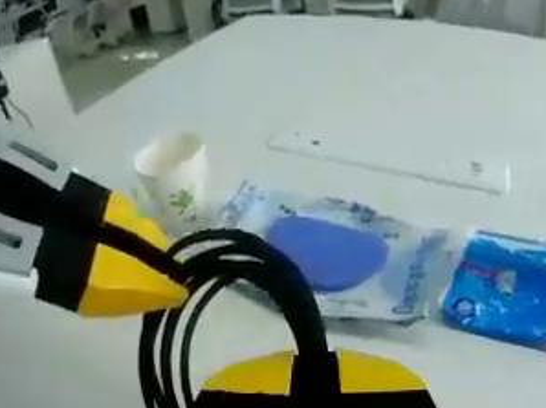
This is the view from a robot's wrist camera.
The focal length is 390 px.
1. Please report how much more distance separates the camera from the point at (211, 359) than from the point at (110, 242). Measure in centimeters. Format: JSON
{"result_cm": 12}
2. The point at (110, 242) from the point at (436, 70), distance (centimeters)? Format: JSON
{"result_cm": 61}
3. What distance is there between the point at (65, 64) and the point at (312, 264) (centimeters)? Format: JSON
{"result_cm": 471}
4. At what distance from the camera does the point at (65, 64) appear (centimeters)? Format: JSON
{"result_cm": 393}
